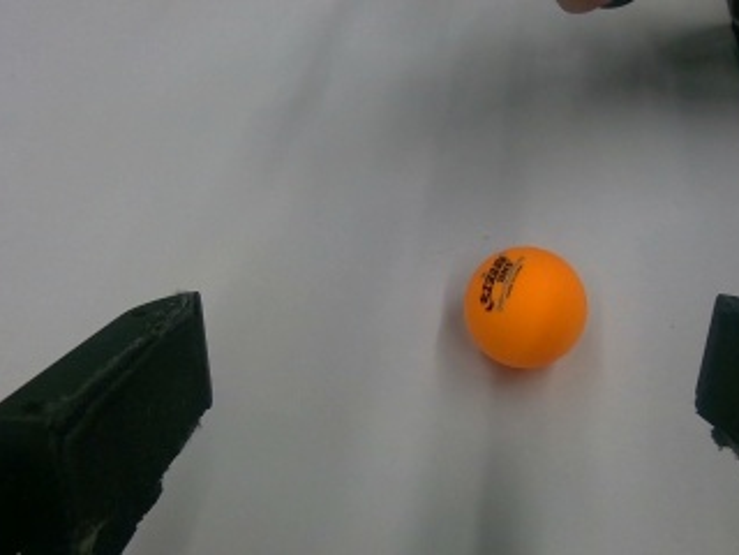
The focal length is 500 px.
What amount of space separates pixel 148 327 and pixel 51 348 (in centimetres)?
17.3

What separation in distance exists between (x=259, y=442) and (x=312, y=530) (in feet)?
0.115

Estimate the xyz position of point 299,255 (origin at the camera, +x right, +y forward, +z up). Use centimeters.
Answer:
(-3.0, 21.9, 0.9)

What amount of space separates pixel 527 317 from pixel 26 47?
1.202ft

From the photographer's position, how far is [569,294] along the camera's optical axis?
0.152 meters

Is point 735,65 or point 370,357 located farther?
point 735,65

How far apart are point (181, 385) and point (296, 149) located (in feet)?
0.647

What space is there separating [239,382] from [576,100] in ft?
0.676

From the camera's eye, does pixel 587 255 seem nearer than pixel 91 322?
Yes

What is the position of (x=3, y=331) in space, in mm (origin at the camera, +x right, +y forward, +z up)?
(-153, 221, -23)

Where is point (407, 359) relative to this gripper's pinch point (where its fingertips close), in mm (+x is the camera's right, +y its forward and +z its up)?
(-4, 73, -23)

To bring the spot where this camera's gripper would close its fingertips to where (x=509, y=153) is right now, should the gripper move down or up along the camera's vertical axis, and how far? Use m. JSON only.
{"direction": "up", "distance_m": 0.066}

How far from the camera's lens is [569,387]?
170 millimetres

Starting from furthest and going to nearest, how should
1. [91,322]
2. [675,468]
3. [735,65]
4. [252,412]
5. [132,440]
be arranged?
[735,65], [91,322], [252,412], [675,468], [132,440]

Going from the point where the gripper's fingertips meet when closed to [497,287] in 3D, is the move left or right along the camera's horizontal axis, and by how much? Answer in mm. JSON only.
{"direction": "right", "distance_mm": 21}

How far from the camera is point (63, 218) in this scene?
0.252 m

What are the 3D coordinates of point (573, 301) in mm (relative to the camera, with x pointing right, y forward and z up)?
(64, 152, -8)

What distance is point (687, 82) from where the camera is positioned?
0.239m

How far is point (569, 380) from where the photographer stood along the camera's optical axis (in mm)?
171

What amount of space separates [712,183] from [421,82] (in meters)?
0.150

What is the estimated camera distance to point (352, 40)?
0.297m

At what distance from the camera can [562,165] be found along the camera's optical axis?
8.80 inches

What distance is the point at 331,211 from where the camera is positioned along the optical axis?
9.02 inches

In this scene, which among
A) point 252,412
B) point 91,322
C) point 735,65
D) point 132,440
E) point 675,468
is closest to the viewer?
point 132,440

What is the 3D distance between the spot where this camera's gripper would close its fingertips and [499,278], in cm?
4.8

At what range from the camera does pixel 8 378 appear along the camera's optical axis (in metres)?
0.208

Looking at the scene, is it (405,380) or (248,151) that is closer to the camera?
(405,380)
